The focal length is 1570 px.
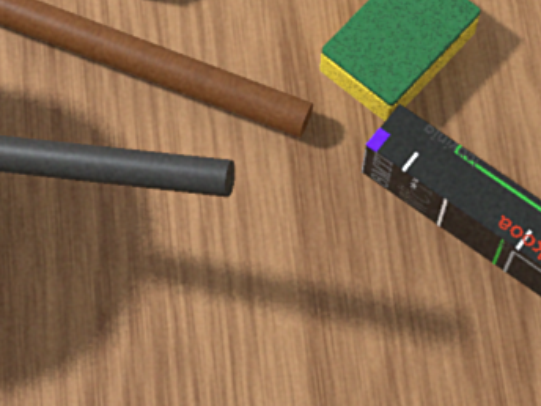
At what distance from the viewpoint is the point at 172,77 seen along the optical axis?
1.062m

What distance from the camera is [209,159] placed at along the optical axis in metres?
0.905

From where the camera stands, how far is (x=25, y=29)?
42.50 inches

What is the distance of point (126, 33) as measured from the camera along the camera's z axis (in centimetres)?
107.5

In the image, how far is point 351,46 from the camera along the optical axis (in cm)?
106.1

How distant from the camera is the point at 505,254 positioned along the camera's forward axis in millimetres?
1009

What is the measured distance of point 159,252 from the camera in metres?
1.034

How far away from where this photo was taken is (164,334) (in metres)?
1.011
